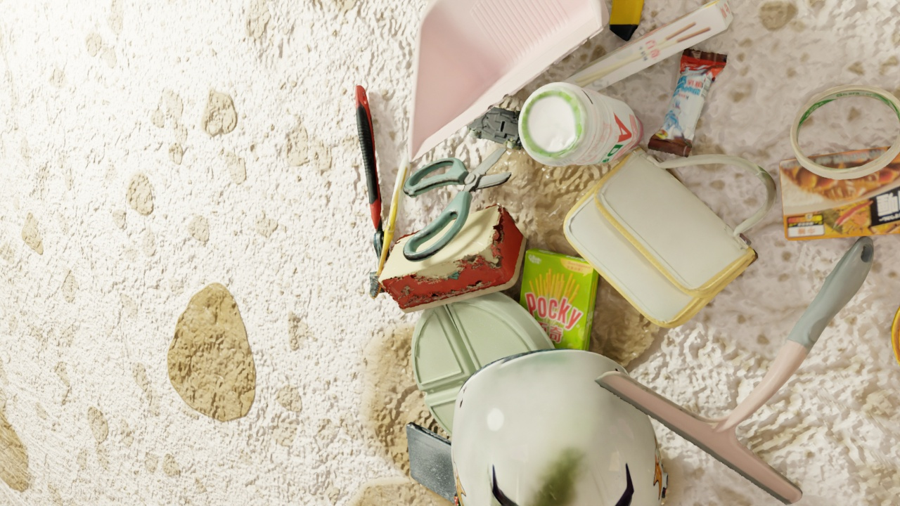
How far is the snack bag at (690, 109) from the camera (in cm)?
62.5
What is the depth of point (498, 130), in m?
0.722
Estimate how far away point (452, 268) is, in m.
0.719
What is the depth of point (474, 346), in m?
0.769
